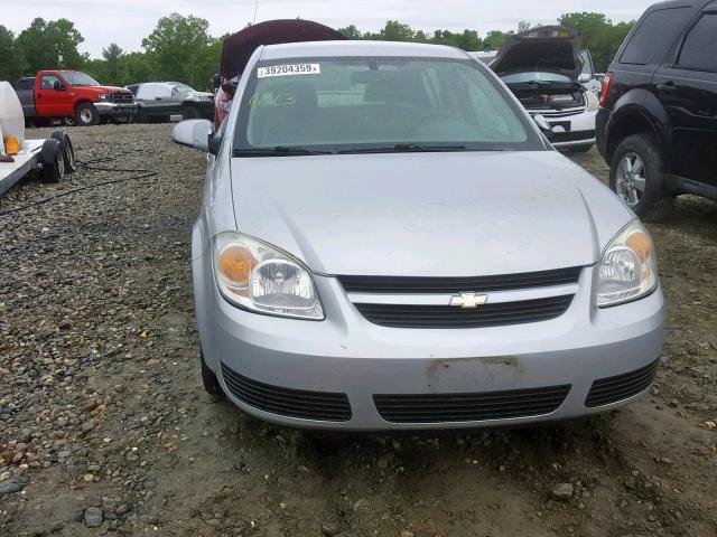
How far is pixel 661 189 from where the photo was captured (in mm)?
5883

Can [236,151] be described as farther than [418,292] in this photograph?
Yes

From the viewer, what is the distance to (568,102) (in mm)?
9688

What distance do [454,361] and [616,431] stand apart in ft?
3.56

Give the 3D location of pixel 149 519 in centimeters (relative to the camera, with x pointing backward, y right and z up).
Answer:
(-230, -69, -83)

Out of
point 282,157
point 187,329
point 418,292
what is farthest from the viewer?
point 187,329

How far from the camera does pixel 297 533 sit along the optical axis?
2238mm

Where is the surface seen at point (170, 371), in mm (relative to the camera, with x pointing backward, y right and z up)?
(-3371, -911, -503)

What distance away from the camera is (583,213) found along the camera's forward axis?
2.55 m

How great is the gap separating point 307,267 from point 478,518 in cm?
100

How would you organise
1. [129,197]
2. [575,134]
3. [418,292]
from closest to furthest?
[418,292] < [129,197] < [575,134]

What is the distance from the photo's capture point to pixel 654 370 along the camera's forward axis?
246 centimetres

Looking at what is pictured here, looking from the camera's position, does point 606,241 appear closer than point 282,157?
Yes

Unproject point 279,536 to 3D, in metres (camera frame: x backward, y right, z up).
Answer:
(-2.22, -0.25, -0.86)

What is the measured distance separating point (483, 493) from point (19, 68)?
202ft

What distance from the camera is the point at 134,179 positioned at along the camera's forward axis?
9078 mm

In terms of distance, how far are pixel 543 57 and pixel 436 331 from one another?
347 inches

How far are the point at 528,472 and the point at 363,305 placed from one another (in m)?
0.94

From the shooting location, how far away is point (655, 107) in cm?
583

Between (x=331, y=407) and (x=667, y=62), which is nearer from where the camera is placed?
(x=331, y=407)

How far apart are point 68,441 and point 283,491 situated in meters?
0.97

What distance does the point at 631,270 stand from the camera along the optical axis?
7.97 ft

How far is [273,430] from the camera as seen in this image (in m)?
2.80
